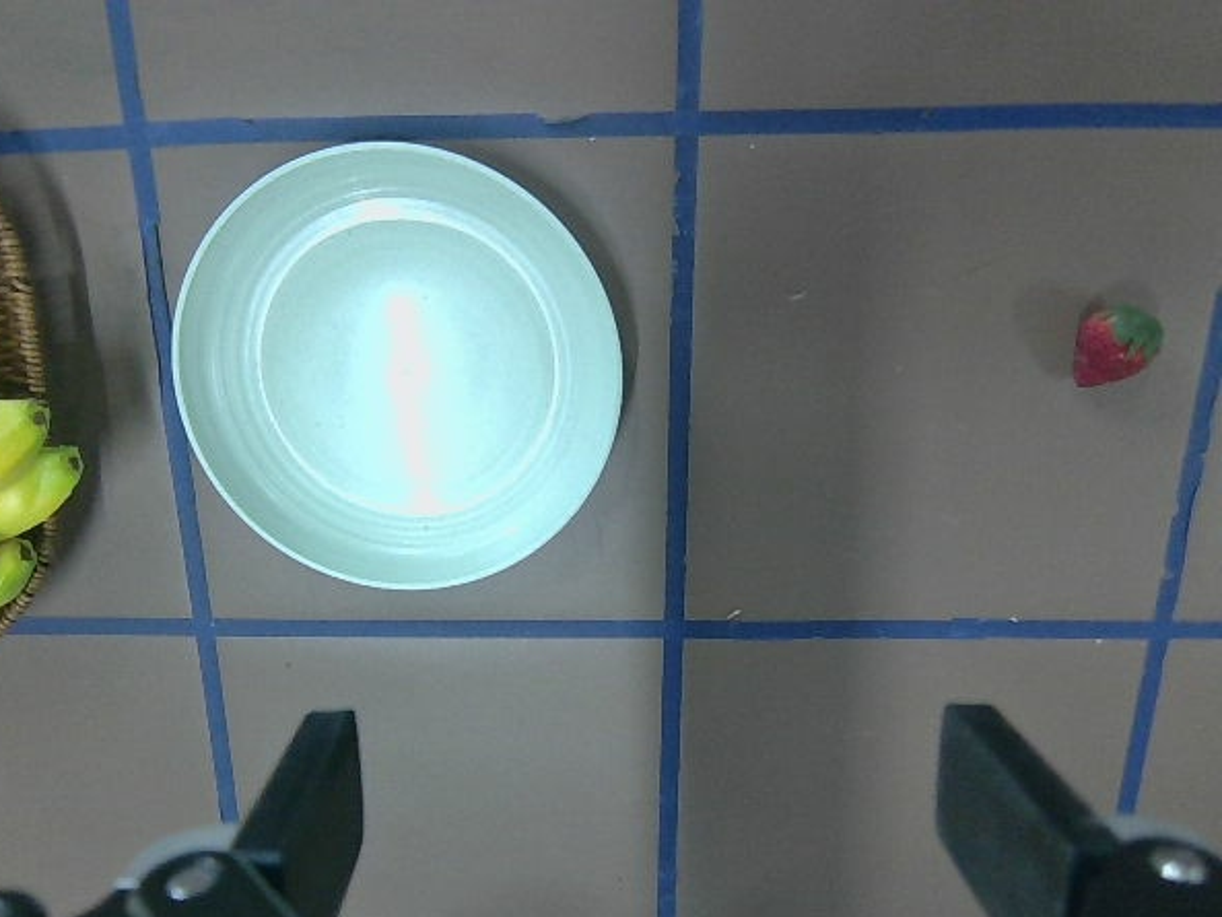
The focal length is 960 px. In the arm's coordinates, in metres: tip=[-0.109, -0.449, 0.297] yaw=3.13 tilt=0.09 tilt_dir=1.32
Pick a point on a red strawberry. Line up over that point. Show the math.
Red strawberry: at (1119, 338)
Where the gripper would land: (632, 388)
Offset right in the picture ≈ 0.205 m
Offset up in the picture ≈ 0.024 m
Picture right, in the arm's axes = (cos(yaw), sin(yaw)) = (cos(3.13), sin(3.13)) = (-1.000, 0.012)
Picture up, in the arm's axes = (-sin(yaw), cos(yaw)) = (-0.012, -1.000)
Move = offset right × picture right + offset up × picture up = 0.205 × (-1.000, 0.012) + 0.024 × (-0.012, -1.000) = (-0.205, -0.022) m
Target = tip + move = (-0.109, -0.449) + (-0.205, -0.022) = (-0.314, -0.471) m
Length of the move = √((-0.205)² + (-0.022)²) = 0.206 m
Lined up to begin with (within 0.02 m)? 0.206 ≥ 0.02, so no
